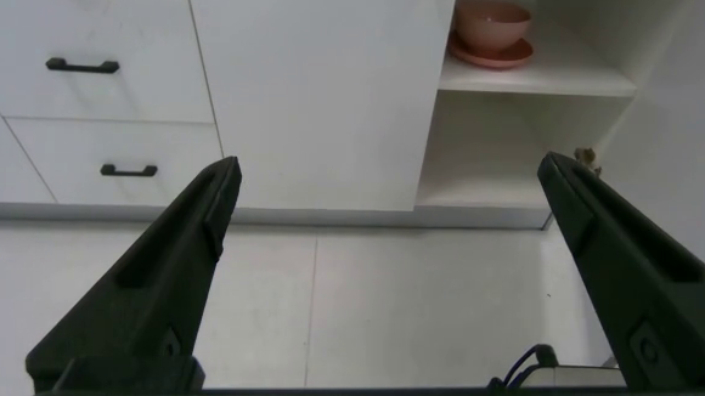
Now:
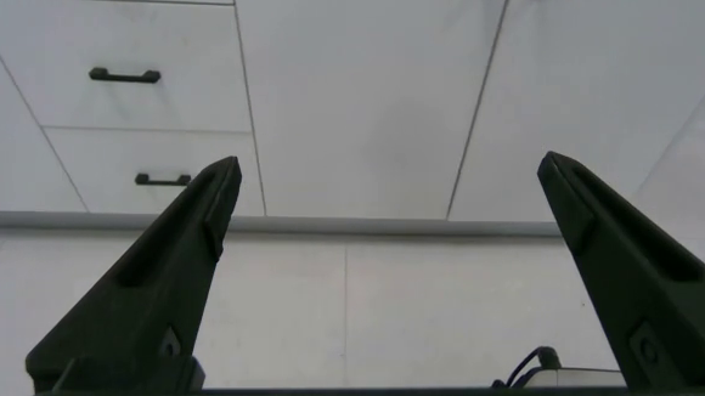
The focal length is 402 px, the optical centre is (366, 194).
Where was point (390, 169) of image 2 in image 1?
[354, 161]
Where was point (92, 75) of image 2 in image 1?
[50, 65]
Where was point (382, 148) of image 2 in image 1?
[344, 140]
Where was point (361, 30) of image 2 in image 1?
[316, 21]
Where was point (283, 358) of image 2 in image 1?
[246, 348]
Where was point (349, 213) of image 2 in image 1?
[316, 205]
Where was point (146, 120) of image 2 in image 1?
[108, 111]
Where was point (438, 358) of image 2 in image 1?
[400, 349]
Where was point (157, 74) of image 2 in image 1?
[115, 65]
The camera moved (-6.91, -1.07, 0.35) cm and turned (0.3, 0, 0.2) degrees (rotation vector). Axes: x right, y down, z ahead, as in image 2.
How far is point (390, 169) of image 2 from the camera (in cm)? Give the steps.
Same point in image 1: (354, 161)
Lens distortion: small
With the camera's turn undone = (354, 161) rotated by (-0.3, 0, -0.2) degrees = (354, 163)
Shift in x = 354 - 390 = -36 px
Pixels from centre = 354 - 366 = -12 px
Depth = (focal length · move right - pixels from centre · move ahead) / shift = (402 · (-6.91) - (-12) · 0.35) / (-36) = (-2777.82 - (-4.2)) / (-36) = -2773.62 / (-36) = 77.0 cm
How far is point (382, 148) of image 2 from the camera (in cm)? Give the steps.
Same point in image 1: (344, 140)
Lens distortion: small
With the camera's turn undone = (344, 140) rotated by (-0.3, 0, -0.2) degrees = (344, 142)
Shift in x = 344 - 382 = -38 px
Pixels from centre = 344 - 366 = -22 px
Depth = (focal length · move right - pixels from centre · move ahead) / shift = (402 · (-6.91) - (-22) · 0.35) / (-38) = (-2777.82 - (-7.7)) / (-38) = -2770.12 / (-38) = 72.9 cm
